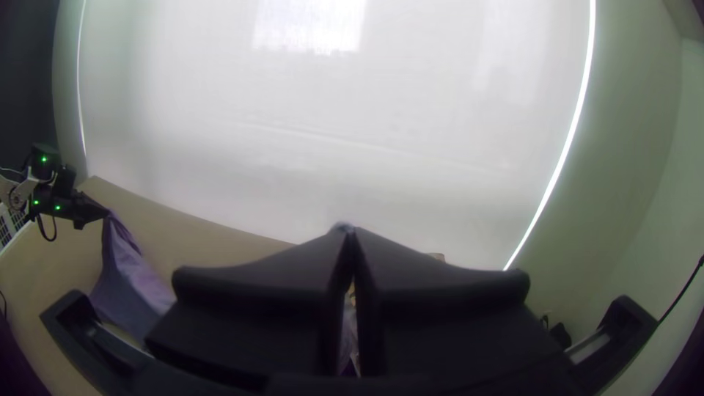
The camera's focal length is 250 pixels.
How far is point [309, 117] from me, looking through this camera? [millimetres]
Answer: 564 mm.
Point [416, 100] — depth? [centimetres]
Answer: 53.5 cm.
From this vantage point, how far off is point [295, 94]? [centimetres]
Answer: 54.5 cm.
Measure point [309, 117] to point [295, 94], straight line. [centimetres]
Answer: 6.1 cm.
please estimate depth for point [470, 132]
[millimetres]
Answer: 554 mm.
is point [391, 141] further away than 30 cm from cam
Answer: Yes.
